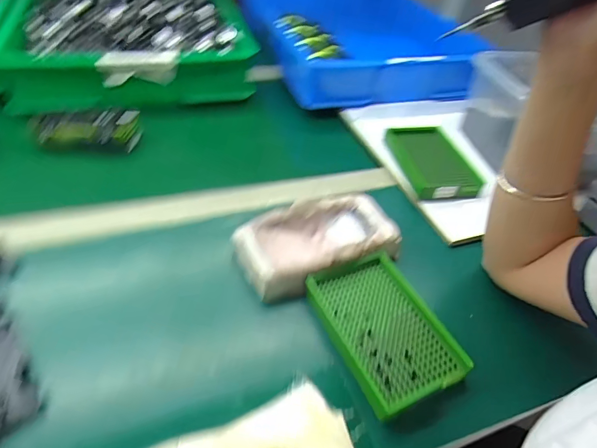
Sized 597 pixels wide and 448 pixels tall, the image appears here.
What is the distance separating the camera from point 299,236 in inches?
16.57

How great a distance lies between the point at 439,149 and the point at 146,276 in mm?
642

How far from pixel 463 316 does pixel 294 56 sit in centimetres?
55.0

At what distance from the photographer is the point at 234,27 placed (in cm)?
68.2

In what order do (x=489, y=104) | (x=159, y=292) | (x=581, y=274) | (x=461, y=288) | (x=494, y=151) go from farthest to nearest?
(x=159, y=292)
(x=489, y=104)
(x=494, y=151)
(x=461, y=288)
(x=581, y=274)

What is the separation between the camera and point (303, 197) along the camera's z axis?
0.51 meters

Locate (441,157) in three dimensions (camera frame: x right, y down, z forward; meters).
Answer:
(0.222, -0.102, 0.596)

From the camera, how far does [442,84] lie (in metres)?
0.67

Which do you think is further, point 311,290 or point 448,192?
point 448,192

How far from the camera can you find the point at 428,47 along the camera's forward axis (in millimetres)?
901

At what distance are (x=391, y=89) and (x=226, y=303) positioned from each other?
0.60 meters

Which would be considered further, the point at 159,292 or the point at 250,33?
the point at 159,292

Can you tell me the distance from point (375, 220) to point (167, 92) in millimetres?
397

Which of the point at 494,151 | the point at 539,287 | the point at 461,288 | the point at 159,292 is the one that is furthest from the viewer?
the point at 159,292

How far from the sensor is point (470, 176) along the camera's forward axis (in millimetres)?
608

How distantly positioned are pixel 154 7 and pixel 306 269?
0.63 meters

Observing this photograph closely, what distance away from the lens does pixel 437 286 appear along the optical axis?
1.355ft

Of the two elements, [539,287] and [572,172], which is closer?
[572,172]

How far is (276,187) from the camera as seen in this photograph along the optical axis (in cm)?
49.7

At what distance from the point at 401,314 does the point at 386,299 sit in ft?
0.07

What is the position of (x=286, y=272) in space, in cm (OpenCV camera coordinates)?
(-1.2, 4.6, 36.5)

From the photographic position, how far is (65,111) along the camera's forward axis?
0.56 m

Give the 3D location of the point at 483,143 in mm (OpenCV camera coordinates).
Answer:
(287, -125, 597)
